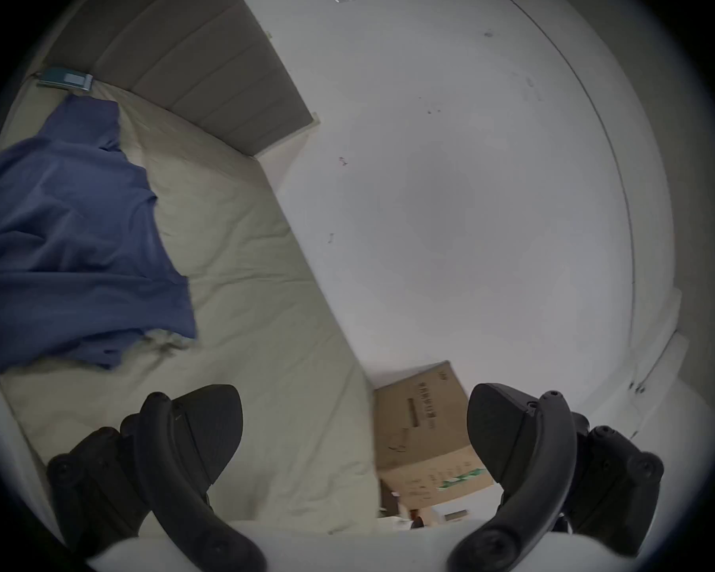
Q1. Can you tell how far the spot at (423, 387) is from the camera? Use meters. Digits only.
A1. 1.137

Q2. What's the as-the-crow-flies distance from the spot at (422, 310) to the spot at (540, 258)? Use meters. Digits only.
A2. 0.819

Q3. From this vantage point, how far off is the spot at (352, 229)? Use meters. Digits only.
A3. 1.092

